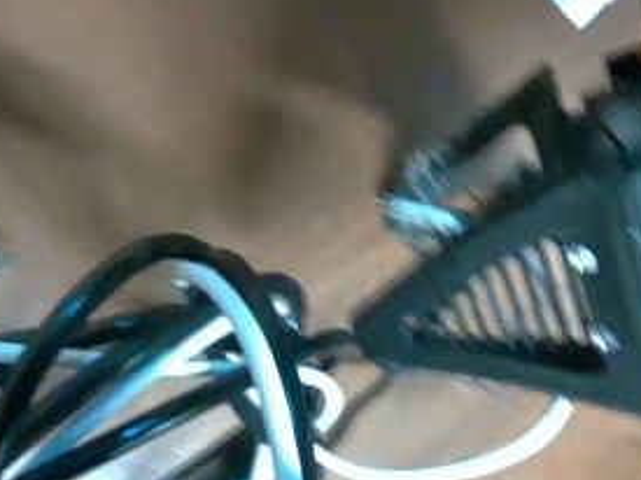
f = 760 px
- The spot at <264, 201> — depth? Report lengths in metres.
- About 0.267 m.
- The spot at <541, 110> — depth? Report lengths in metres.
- About 0.265 m.
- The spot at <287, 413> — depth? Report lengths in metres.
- About 0.087 m.
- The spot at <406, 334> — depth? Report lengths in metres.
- About 0.195 m.
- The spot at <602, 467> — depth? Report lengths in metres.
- About 0.368 m.
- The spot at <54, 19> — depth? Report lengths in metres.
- About 0.228 m.
